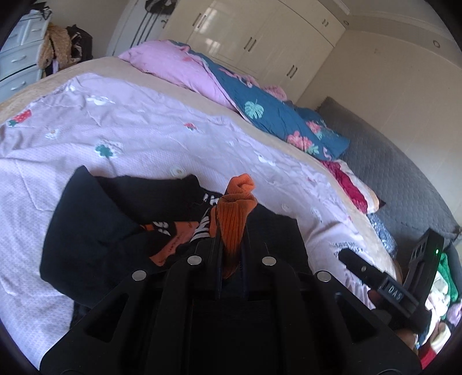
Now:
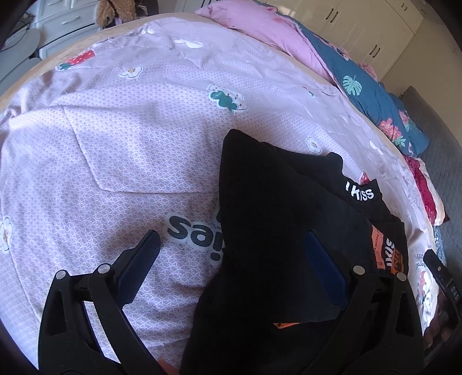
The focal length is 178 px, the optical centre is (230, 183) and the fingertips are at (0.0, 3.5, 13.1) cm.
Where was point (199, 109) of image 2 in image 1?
[89, 159]
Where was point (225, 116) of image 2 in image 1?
[103, 162]
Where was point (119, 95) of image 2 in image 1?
[45, 152]
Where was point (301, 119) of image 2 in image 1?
[168, 154]
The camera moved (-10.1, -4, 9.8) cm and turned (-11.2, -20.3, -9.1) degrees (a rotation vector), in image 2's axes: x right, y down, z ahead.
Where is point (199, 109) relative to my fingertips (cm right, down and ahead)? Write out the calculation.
Same point in image 1: (89, 159)
Lens distortion: too large to triangulate
Depth ~ 18.0 cm
Right of the camera ~ -3.4 cm
Down from the camera ~ -8.1 cm
From the fingertips = (right, down, depth) - fingertips = (-3.4, -8.1, 18.0) - (0.0, 3.5, 13.1) = (-3.4, -11.6, 4.9) cm
Between the fingers? no
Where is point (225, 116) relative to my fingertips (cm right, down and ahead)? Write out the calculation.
Same point in image 1: (103, 162)
Lens distortion: too large to triangulate
Depth ~ 18.8 cm
Right of the camera ~ -0.5 cm
Down from the camera ~ -7.5 cm
From the fingertips = (right, down, depth) - fingertips = (-0.5, -7.5, 18.8) - (0.0, 3.5, 13.1) = (-0.5, -11.0, 5.7) cm
Between the fingers? no
